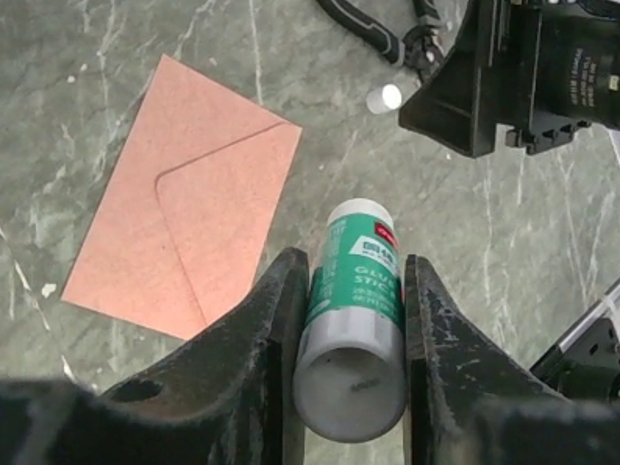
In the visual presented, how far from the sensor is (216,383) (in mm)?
82

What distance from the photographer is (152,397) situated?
0.076 m

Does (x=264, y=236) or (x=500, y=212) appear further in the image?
(x=500, y=212)

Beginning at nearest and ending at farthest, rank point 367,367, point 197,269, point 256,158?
point 367,367 < point 197,269 < point 256,158

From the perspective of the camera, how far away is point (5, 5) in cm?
39.2

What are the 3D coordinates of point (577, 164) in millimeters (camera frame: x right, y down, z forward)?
(284, -72, 686)

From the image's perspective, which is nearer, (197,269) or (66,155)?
(66,155)

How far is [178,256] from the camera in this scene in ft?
1.425

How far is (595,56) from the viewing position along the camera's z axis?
0.324 meters

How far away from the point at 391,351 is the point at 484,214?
0.528m

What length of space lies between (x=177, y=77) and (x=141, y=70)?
2.3 cm

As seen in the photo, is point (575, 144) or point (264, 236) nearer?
point (264, 236)

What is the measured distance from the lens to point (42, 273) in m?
0.394

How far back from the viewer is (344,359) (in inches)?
3.53

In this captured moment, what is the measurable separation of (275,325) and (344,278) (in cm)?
2.5

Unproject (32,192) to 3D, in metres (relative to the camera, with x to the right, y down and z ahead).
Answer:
(-0.153, -0.023, 0.393)

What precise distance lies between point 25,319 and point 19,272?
26mm

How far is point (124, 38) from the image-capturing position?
16.82 inches

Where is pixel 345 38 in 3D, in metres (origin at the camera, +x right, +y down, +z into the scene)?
(0.029, -0.153, 0.524)

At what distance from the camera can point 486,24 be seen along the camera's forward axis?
1.130 ft

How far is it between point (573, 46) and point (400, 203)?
23.2 cm

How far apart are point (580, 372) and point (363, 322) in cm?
57.6

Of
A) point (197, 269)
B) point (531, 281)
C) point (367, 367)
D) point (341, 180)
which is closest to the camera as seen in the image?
point (367, 367)
